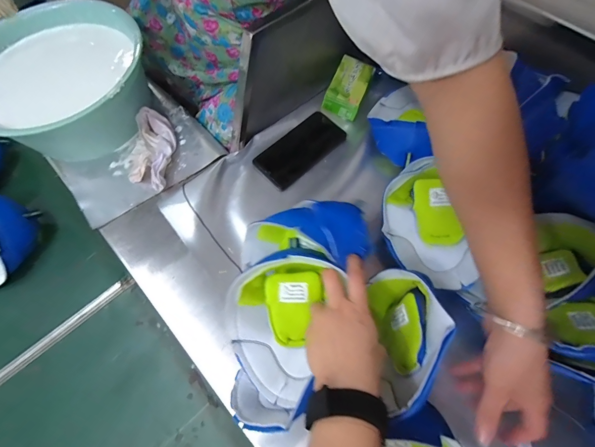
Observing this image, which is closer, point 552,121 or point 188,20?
point 552,121

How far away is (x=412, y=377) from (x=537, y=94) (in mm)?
383

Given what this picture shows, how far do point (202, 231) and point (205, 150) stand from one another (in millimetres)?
169

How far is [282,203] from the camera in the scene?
0.540 meters

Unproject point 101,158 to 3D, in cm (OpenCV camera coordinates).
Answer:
(-36.7, -12.1, 59.0)

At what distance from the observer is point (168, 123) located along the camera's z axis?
0.593 m

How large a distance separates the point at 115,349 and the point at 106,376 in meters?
0.037

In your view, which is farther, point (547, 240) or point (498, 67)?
point (547, 240)

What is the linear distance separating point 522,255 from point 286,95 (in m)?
0.463

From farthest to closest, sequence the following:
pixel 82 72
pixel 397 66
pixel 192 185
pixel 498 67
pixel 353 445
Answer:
pixel 82 72
pixel 192 185
pixel 397 66
pixel 498 67
pixel 353 445

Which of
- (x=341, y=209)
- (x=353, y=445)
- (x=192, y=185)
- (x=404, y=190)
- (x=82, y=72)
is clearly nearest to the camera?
(x=353, y=445)

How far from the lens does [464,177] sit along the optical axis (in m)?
0.292

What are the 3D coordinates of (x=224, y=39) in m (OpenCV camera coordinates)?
(-0.124, -0.313, 0.537)

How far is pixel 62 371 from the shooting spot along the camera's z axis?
1.511 ft

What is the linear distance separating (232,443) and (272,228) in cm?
28.4

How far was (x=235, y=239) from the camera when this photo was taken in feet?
1.664

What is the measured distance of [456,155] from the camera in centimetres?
29.5

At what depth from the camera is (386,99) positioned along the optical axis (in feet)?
1.847

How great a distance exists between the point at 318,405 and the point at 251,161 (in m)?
0.405

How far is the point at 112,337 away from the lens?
47.1cm

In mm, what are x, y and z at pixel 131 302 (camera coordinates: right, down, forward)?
(-255, 121, 484)

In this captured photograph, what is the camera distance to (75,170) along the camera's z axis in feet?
1.912

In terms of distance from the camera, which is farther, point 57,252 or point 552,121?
point 57,252
